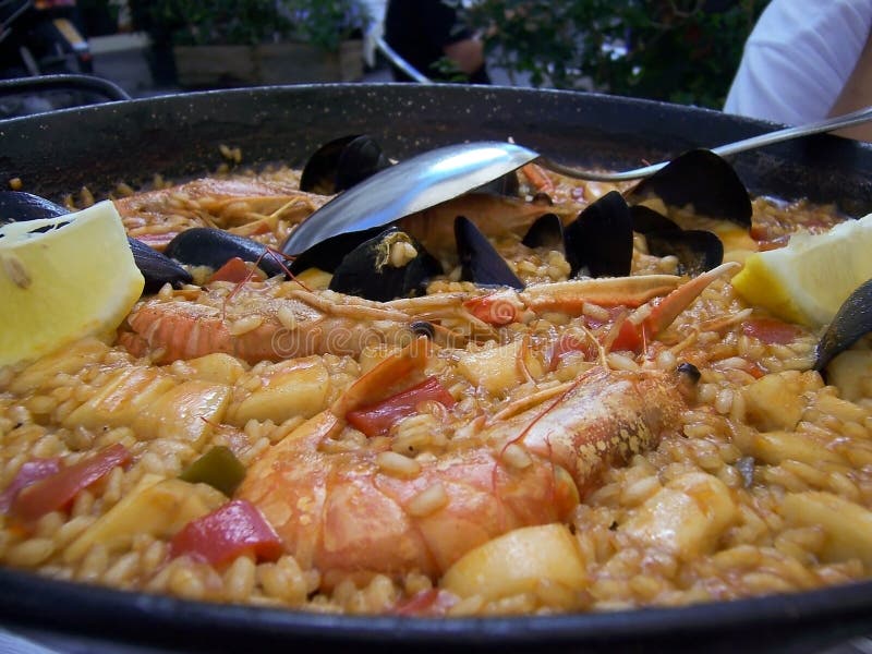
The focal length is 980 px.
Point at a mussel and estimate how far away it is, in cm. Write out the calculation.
Pixel: (220, 250)
Endpoints: (169, 242), (281, 259)
Apparent size = √((281 - 169)² + (259 - 242)²) = 113 px
Real size ≈ 4.5 cm
Depth = focal length × real size / apparent size = 980 × 4.5 / 113 = 39.0 cm
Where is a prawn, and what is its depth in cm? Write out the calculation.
Pixel: (366, 321)
Endpoints: (122, 334), (737, 264)
Apparent size = √((737 - 122)² + (334 - 264)²) = 619 px
Real size ≈ 21.1 cm
Depth = focal length × real size / apparent size = 980 × 21.1 / 619 = 33.4 cm
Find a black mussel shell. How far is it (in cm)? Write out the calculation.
Pixel: (698, 186)
Endpoints: (639, 182), (749, 196)
Apparent size = √((749 - 639)² + (196 - 182)²) = 111 px
Real size ≈ 4.7 cm
Depth = focal length × real size / apparent size = 980 × 4.7 / 111 = 41.5 cm
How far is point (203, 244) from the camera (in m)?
0.388
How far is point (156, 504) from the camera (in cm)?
26.1
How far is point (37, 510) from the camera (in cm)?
26.7
